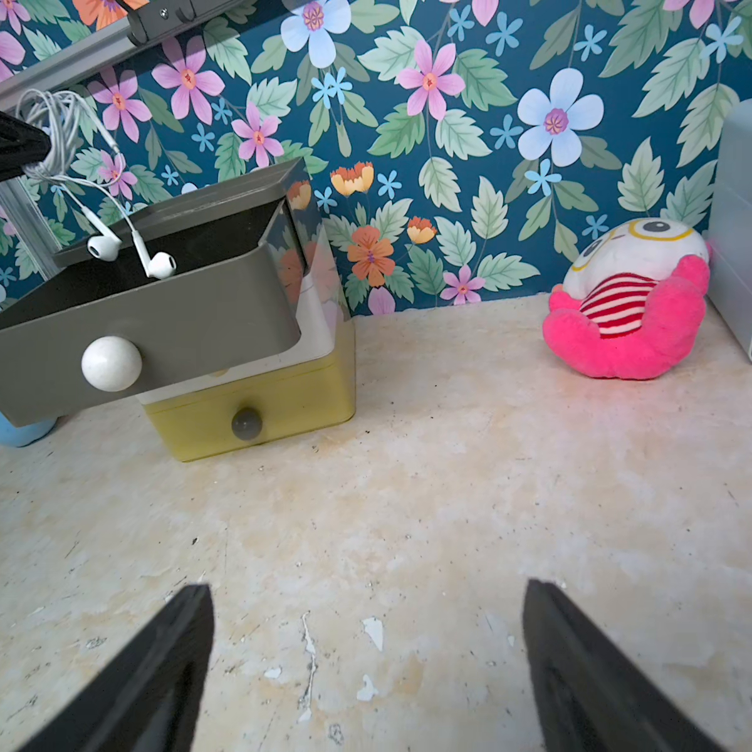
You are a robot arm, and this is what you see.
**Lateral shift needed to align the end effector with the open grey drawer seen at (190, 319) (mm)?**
left by 96

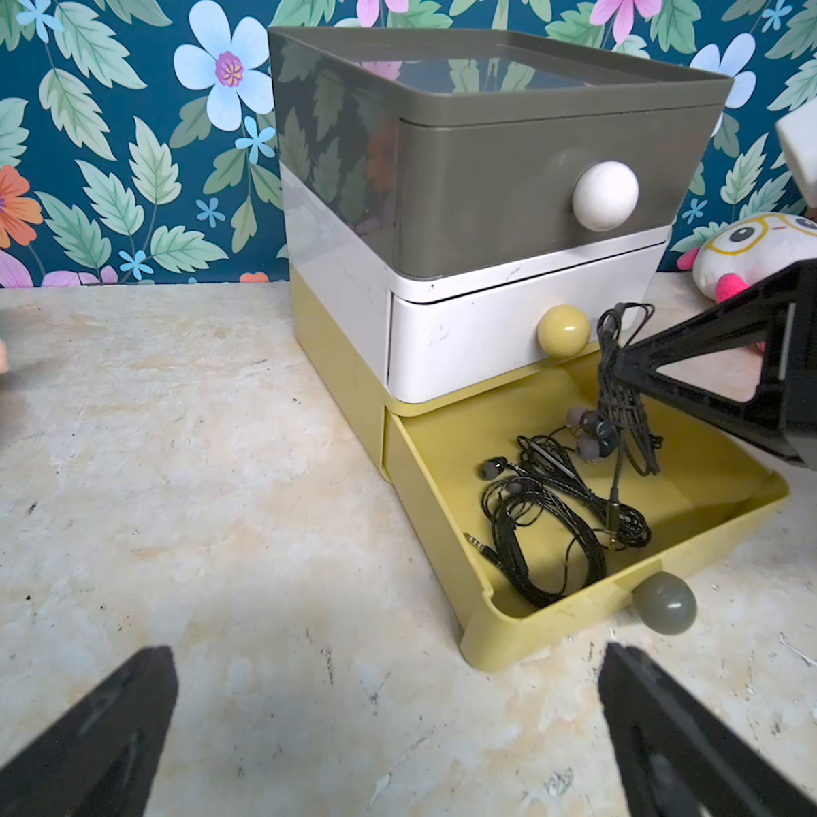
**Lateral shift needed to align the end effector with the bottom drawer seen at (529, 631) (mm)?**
right by 59

